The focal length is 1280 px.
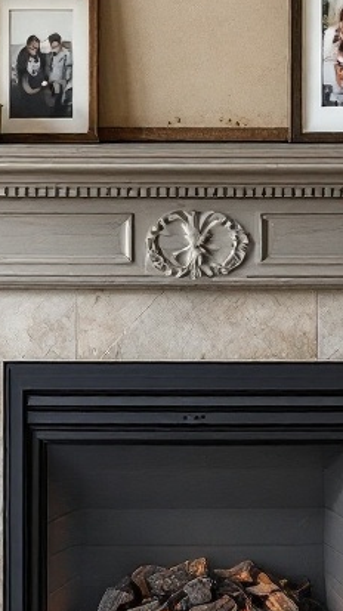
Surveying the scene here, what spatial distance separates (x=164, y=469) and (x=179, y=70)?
0.94 meters

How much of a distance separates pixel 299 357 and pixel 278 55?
2.30 ft

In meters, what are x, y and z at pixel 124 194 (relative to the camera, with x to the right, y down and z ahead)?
(-0.10, -0.24, 2.78)

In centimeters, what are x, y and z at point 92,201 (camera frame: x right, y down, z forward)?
(-17, -23, 280)

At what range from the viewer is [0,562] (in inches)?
116

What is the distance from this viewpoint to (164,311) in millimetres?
2879

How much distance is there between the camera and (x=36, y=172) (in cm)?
273

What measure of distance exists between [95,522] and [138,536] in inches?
4.2

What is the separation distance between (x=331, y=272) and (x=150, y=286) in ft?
1.33

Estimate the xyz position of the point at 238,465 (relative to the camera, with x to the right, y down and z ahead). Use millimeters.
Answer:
(158, 373, 3030)

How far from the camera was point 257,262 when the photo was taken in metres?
2.82

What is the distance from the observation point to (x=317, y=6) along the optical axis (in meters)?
2.90

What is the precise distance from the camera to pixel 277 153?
8.79 feet

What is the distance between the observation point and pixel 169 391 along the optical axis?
114 inches

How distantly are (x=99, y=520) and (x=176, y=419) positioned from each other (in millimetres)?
344

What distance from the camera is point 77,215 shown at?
2.81 metres

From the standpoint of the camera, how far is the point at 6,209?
2815 mm

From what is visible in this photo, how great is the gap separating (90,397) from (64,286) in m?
0.27
